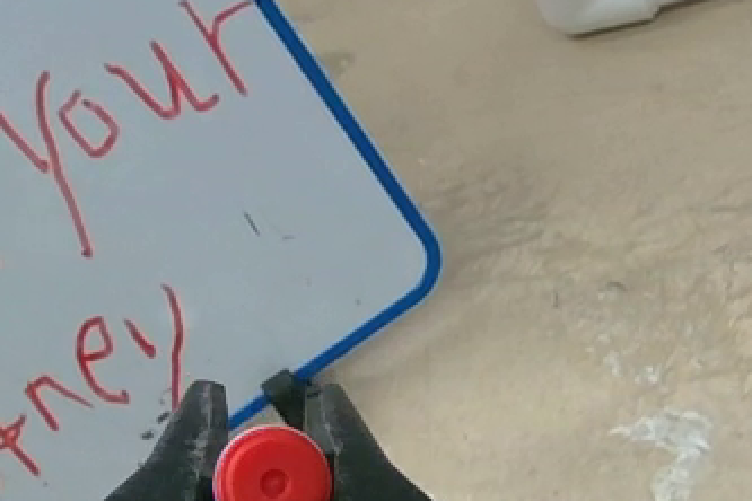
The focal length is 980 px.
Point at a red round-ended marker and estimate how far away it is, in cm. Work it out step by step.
Location: (272, 486)
Edge pixels: (213, 484), (333, 484)
Size in the image = 333 - 213 = 120 px
Actual size ≈ 1.1 cm
Distance from the camera = focal length * actual size / size in the image = 980 * 1.1 / 120 = 9.0 cm
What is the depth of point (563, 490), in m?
0.34
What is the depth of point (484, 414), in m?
0.37
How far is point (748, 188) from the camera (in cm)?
36.9
